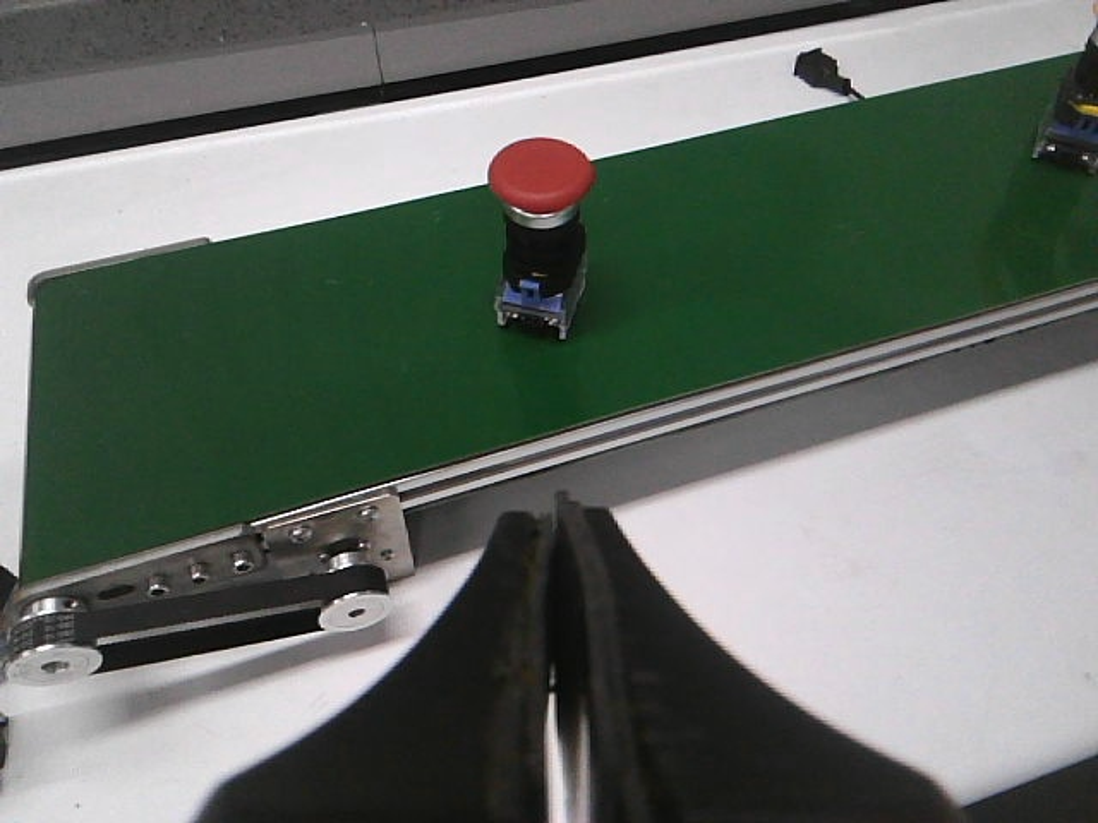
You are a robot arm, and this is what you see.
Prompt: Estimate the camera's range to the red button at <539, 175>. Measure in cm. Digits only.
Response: 28.8

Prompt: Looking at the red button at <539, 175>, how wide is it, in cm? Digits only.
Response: 3.6

